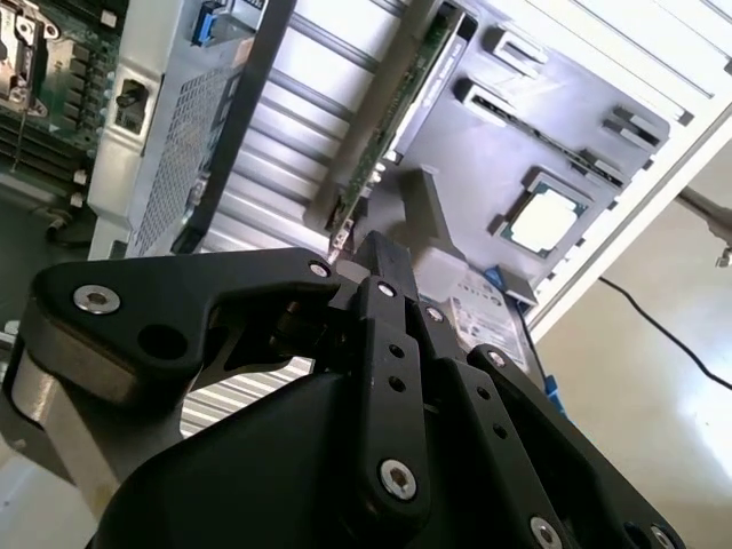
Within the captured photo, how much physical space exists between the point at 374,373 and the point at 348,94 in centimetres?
29.5

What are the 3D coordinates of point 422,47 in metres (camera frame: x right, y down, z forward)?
(0.036, -0.142, 0.282)

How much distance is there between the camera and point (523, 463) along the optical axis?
0.251ft

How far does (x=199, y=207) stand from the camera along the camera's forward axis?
1.171 ft

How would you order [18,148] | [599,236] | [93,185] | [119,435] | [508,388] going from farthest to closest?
[599,236], [18,148], [93,185], [508,388], [119,435]

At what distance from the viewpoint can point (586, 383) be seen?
1673 millimetres

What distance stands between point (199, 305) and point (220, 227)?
0.328m

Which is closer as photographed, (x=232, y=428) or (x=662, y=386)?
(x=232, y=428)

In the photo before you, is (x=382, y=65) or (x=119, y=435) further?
(x=382, y=65)

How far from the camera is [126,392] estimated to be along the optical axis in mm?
64

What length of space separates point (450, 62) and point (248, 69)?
140 mm

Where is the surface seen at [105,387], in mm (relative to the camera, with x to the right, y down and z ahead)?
(-37, 16, 65)

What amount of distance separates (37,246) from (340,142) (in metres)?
0.226

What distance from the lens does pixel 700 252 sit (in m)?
1.389

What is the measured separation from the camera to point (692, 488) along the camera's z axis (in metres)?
2.041

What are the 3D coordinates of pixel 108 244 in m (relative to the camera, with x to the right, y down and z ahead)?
(-0.127, -0.015, 0.223)

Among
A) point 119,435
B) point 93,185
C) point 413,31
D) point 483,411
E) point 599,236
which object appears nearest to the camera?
point 119,435

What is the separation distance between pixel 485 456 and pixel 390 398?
0.018m

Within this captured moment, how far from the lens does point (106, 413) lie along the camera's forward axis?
0.066 metres

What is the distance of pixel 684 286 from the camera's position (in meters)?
1.457

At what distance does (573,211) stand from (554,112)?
79 mm

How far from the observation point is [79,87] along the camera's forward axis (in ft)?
1.002

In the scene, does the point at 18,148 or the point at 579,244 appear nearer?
the point at 18,148
